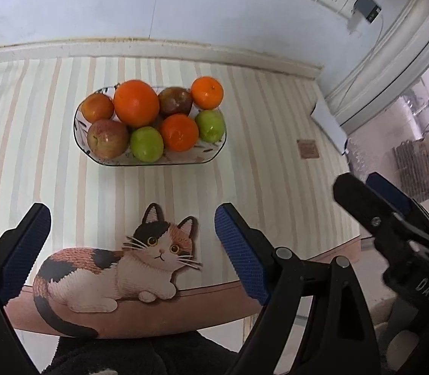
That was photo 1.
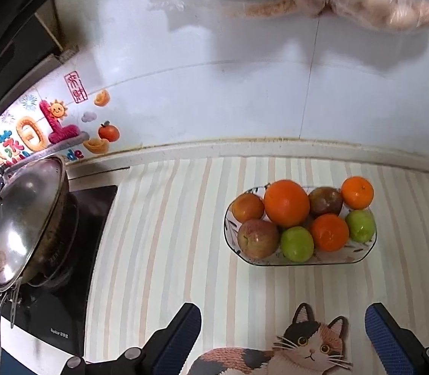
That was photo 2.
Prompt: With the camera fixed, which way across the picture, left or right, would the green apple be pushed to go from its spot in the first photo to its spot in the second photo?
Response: Right

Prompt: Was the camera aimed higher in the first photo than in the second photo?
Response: No

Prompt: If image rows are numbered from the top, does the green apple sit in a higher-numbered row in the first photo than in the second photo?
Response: No

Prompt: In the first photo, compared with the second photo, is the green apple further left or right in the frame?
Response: Left

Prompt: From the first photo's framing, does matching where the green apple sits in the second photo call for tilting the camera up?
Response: Yes

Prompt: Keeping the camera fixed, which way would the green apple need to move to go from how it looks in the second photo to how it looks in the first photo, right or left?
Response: Left

